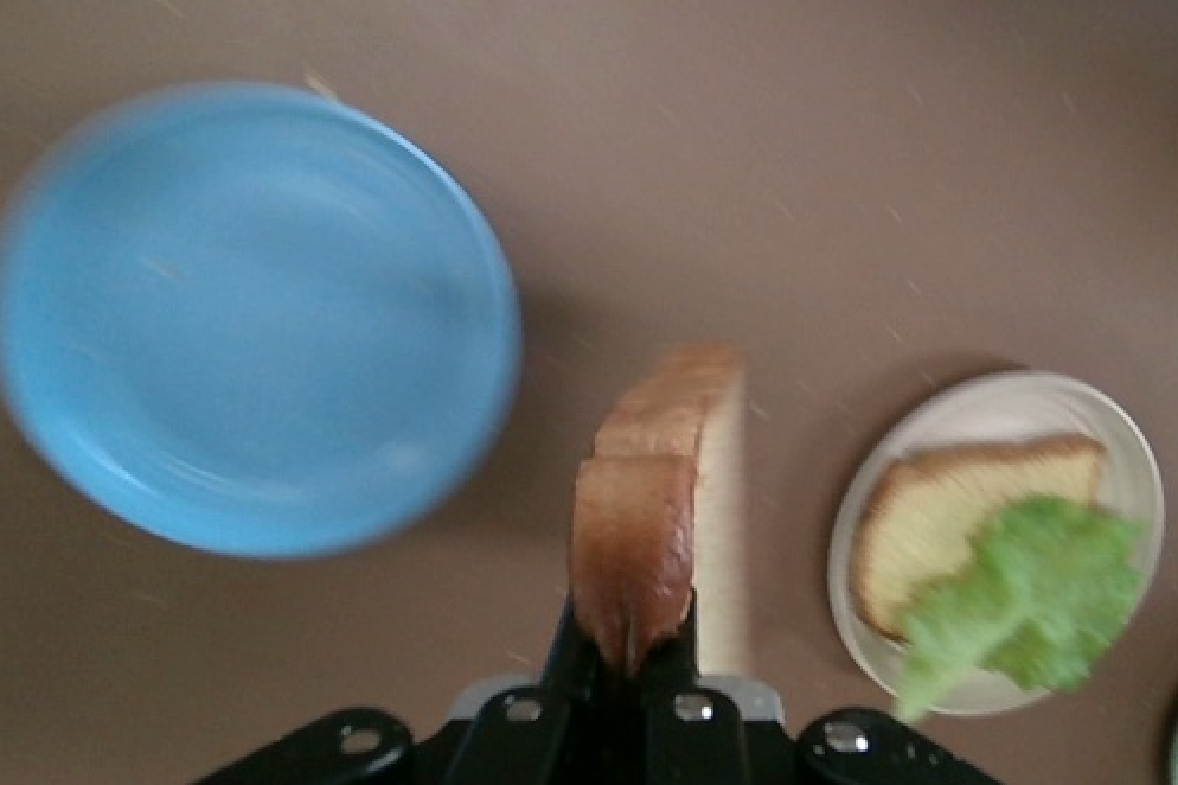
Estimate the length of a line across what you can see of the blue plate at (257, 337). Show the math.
True size ~ 19.7 cm
Opposite edges: (123, 516), (382, 127)
Size in pixels = sqrt((382 - 123)**2 + (516 - 127)**2) = 467 px
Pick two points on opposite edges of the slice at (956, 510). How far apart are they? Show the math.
True size ~ 14.1 cm
Opposite edges: (851, 586), (1057, 437)
Size in pixels = sqrt((1057 - 851)**2 + (586 - 437)**2) = 254 px
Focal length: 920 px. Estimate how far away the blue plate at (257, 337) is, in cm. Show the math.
Depth = focal length * true size / size in pixels = 920 * 19.7 / 467 = 38.8 cm
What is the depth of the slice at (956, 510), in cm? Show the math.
Depth = focal length * true size / size in pixels = 920 * 14.1 / 254 = 51.1 cm
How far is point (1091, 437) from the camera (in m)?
0.52
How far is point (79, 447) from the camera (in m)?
0.38
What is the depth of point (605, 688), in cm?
13.2
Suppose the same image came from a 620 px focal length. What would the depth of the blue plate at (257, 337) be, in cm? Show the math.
Depth = focal length * true size / size in pixels = 620 * 19.7 / 467 = 26.2 cm
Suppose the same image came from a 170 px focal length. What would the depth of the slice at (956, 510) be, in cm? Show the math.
Depth = focal length * true size / size in pixels = 170 * 14.1 / 254 = 9.4 cm
